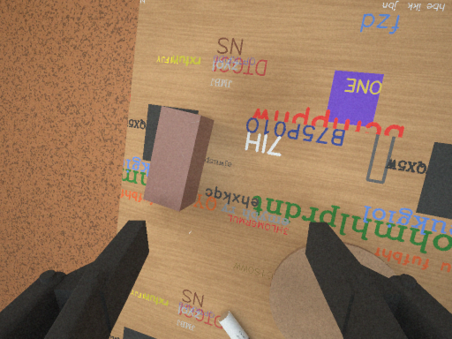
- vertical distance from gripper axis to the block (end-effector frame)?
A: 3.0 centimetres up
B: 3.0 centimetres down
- A
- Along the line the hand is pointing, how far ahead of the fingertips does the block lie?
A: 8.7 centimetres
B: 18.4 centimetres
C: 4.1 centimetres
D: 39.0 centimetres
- C
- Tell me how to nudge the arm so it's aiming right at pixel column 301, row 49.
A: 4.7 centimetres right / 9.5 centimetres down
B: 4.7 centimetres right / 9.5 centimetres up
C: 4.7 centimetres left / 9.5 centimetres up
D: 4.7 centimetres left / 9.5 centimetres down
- B
